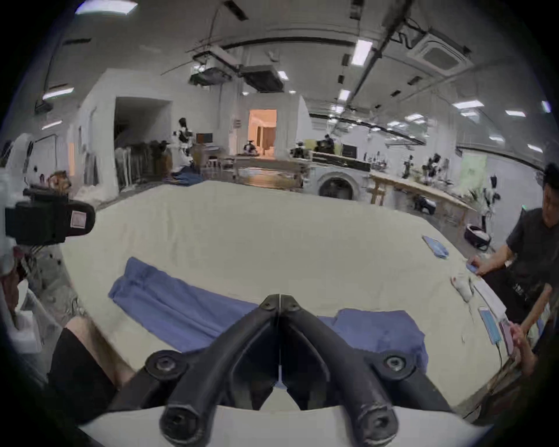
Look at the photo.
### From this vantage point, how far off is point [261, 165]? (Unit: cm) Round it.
around 165 cm

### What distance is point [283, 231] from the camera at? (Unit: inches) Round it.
around 23 in

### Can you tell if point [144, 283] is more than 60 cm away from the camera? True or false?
false

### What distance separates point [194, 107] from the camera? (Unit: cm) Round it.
around 414 cm

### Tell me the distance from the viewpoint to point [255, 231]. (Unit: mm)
around 568 mm

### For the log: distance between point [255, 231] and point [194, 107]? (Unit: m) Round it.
around 5.96 m

